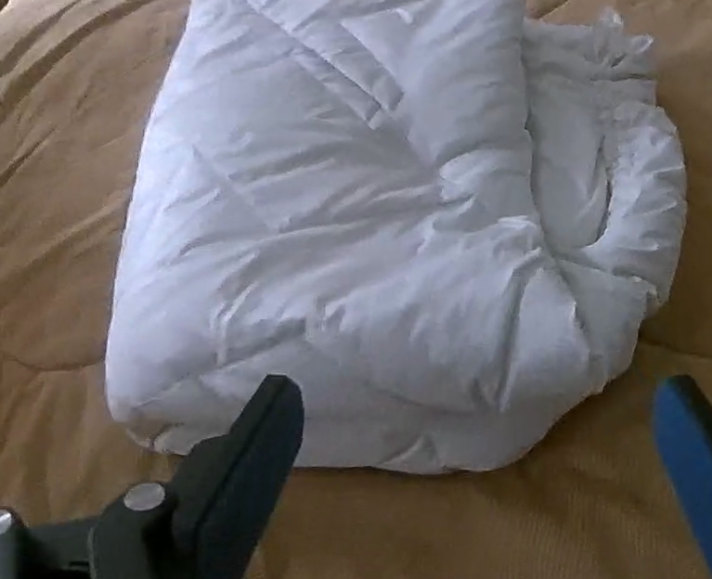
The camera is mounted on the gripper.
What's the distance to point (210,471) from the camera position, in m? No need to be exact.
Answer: Depth: 0.09 m.
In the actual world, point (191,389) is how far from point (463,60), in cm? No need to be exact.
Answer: Roughly 19 cm.
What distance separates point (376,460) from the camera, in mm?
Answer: The camera is 257 mm from point (376,460).
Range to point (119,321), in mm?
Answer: Roughly 260 mm from the viewpoint.
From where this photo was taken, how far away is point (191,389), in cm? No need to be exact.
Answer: It's 24 cm away.
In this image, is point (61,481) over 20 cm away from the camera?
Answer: Yep
